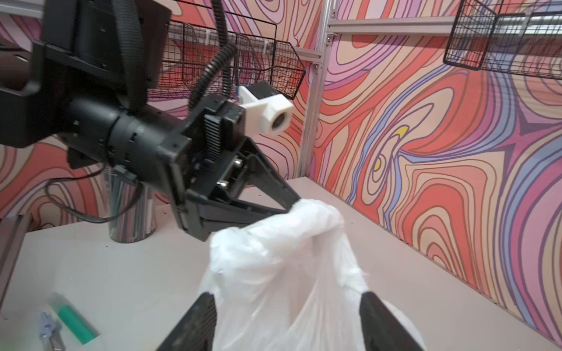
> Find the distance between point (512, 346) and the camera. In mm, please. A rough figure will do.
399
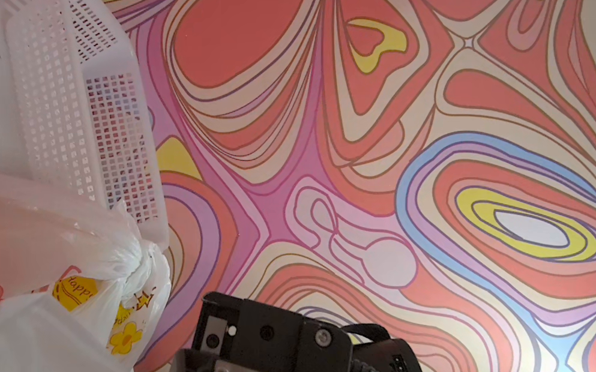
> Find the distance between point (197, 164) and the camera. In mm, please. A rough figure will do.
729
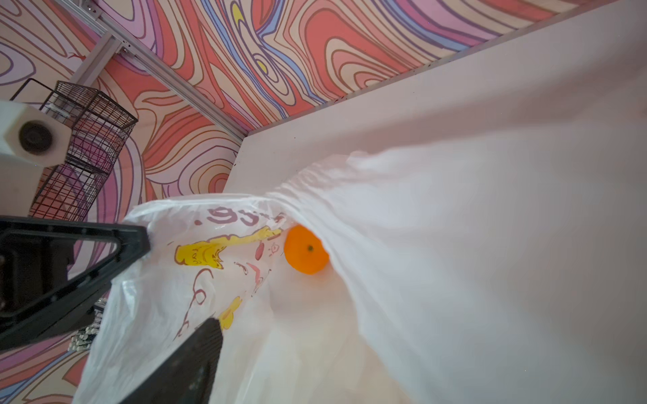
> Find the distance between point (567, 115) and the camera. In mm, please. A rough figure will do.
250
